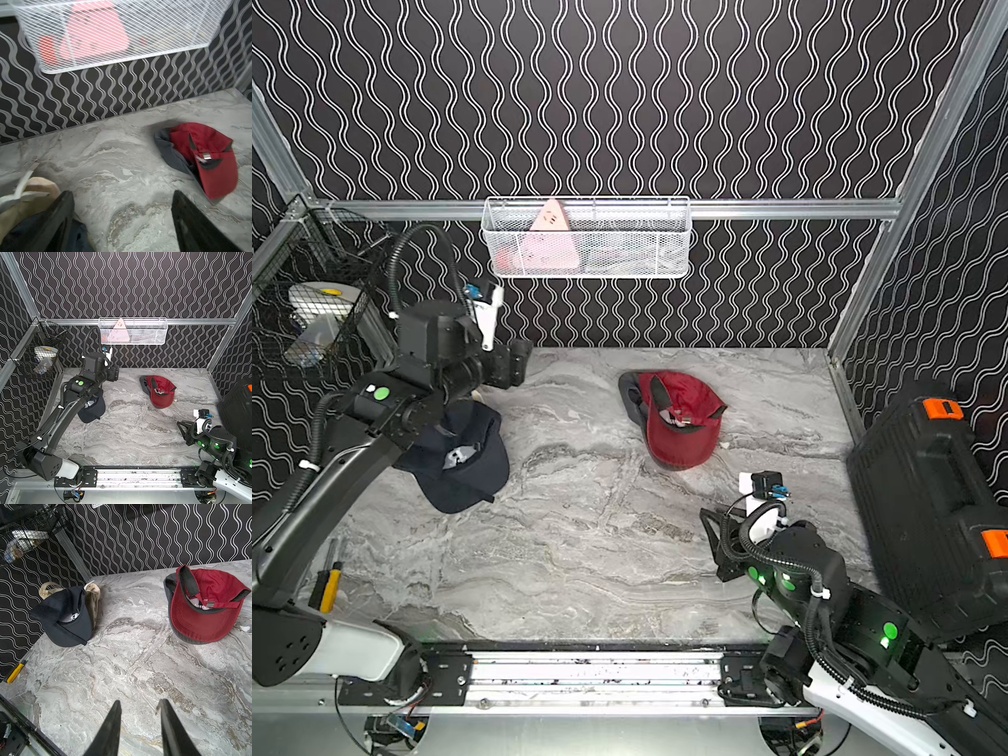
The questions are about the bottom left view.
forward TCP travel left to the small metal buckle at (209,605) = 33 centimeters.
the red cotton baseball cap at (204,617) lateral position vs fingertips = 17 centimeters to the right.
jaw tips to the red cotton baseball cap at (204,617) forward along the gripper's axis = 31 centimeters.
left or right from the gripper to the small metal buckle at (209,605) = Right.
